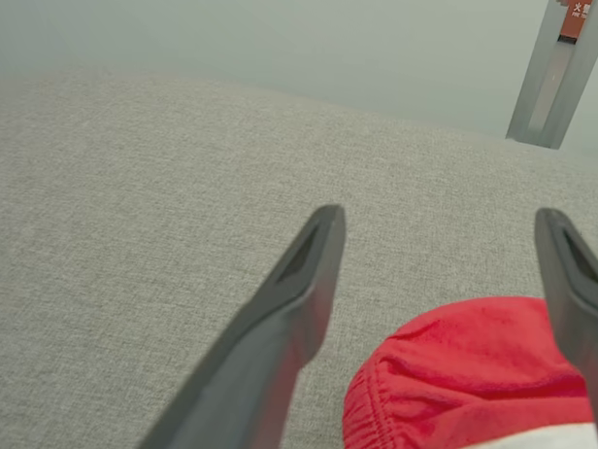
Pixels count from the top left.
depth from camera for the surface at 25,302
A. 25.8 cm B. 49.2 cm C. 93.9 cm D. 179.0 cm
A.
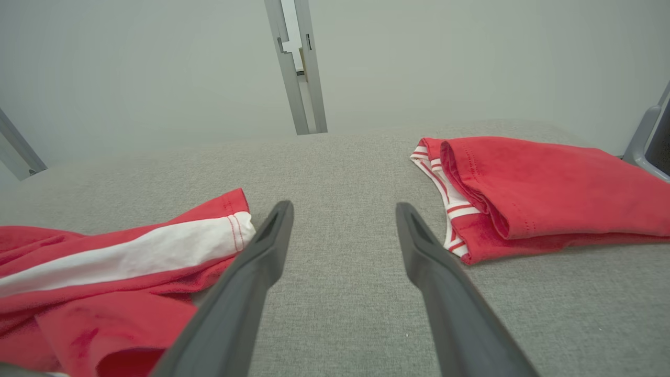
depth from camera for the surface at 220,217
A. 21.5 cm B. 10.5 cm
A.
